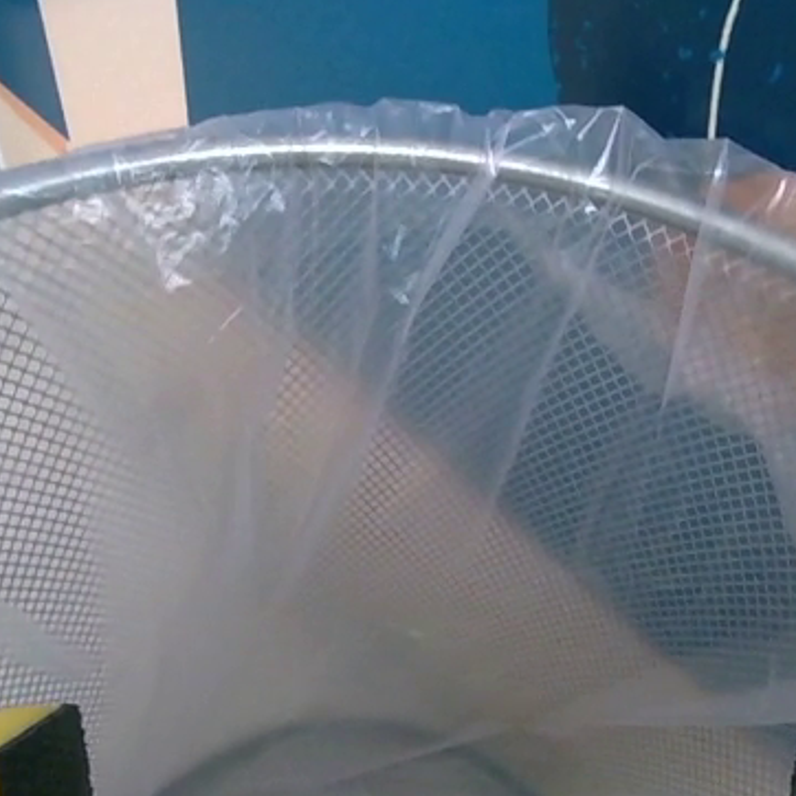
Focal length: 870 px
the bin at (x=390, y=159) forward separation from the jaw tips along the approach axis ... 11.4 centimetres
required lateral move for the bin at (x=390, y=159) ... Left
